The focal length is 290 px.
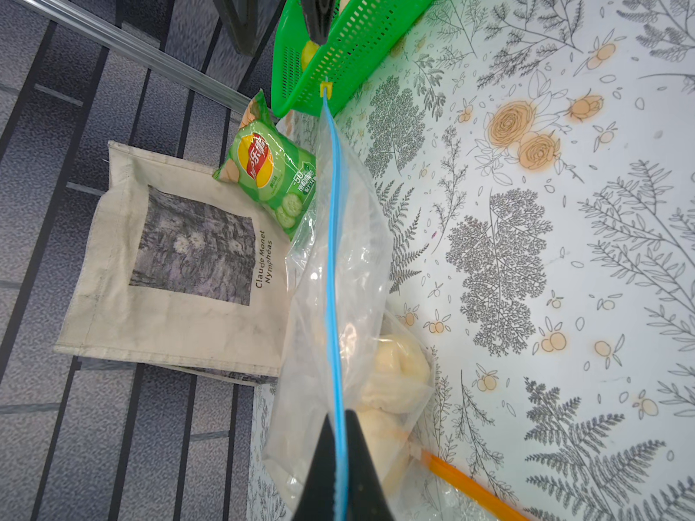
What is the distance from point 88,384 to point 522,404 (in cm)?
61.6

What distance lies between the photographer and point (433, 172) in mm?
328

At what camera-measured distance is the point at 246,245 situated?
486mm

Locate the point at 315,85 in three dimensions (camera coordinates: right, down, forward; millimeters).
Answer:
(-50, -251, 445)

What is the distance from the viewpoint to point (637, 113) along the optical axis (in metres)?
0.202

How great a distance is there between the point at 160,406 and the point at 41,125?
534 millimetres

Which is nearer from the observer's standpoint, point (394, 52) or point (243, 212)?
point (394, 52)

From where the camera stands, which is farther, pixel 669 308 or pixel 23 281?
pixel 23 281

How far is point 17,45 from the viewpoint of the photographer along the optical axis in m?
0.527

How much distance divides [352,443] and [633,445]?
0.198 metres

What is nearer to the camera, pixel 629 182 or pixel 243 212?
pixel 629 182

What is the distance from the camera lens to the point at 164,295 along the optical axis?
393mm

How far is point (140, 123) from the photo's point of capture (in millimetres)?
632

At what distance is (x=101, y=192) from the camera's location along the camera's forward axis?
55.5 cm

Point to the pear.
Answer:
(399,361)

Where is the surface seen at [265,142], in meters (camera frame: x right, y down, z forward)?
(-0.128, -0.171, 0.447)

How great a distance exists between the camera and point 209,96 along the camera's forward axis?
0.754m

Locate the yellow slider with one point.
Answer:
[324, 89]

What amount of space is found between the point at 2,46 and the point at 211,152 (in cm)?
37.9
